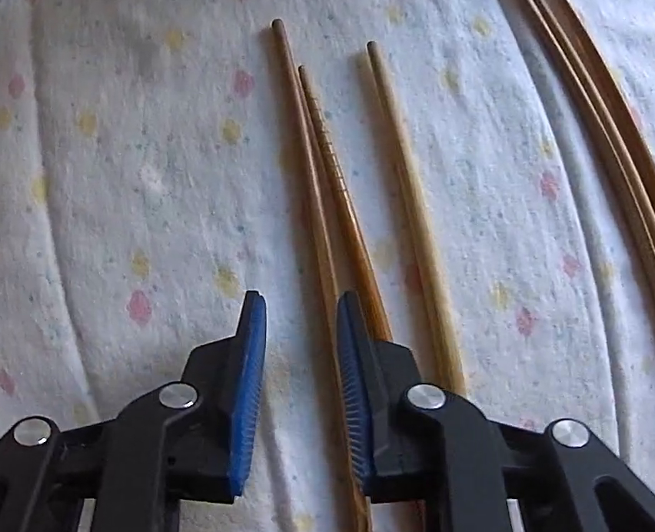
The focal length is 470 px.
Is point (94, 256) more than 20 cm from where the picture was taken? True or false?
false
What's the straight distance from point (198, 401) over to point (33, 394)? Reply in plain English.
~9.3 cm
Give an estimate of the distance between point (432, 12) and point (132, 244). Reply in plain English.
roughly 13.1 cm
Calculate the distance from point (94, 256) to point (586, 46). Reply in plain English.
Roughly 19.9 cm in a straight line.
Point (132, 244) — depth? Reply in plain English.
Around 13.8 cm.
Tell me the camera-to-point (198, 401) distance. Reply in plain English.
About 8.1 cm.
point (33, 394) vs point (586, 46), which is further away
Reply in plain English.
My answer is point (586, 46).
